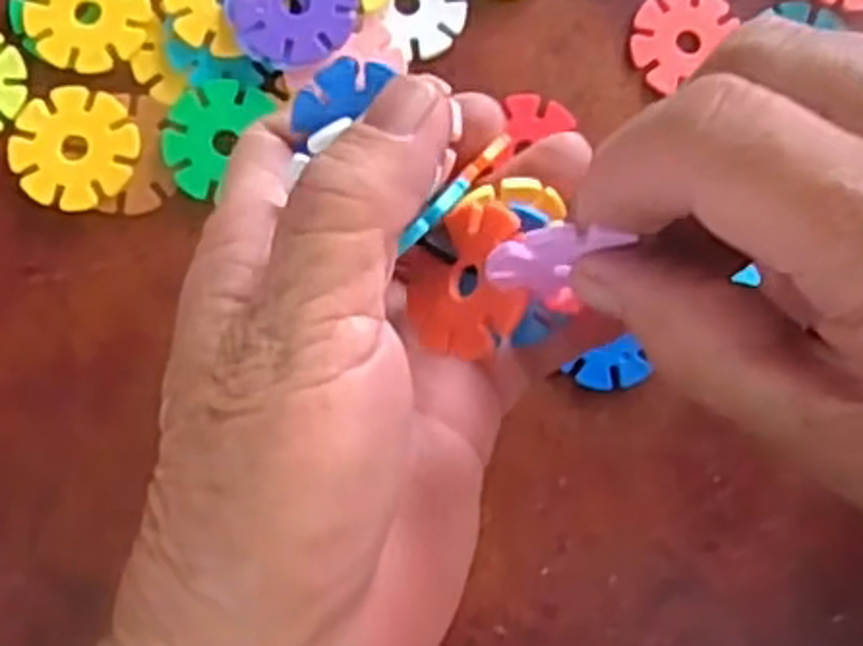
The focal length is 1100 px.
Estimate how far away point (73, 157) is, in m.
0.284
